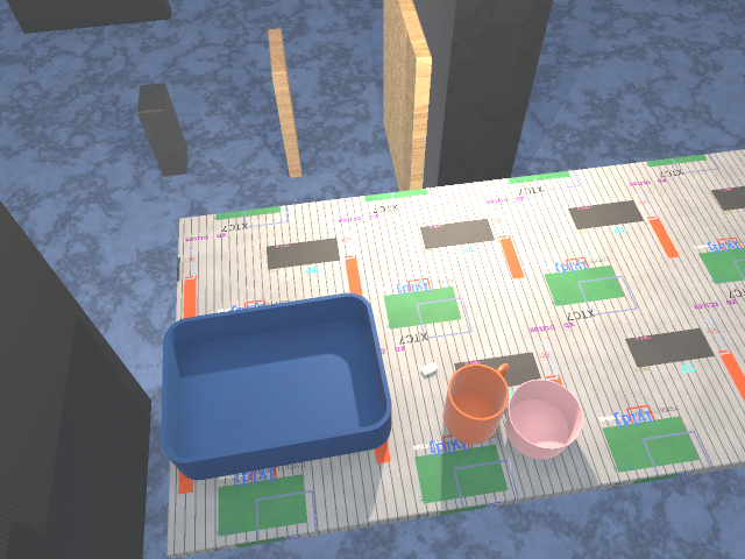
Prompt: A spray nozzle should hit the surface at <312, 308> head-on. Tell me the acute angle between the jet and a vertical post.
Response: around 89°

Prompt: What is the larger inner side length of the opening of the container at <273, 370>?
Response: around 34.5 cm

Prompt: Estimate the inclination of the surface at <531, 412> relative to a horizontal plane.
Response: around 0°

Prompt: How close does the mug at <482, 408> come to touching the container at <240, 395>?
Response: around 8.9 cm

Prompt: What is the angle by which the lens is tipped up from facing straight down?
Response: around 35°

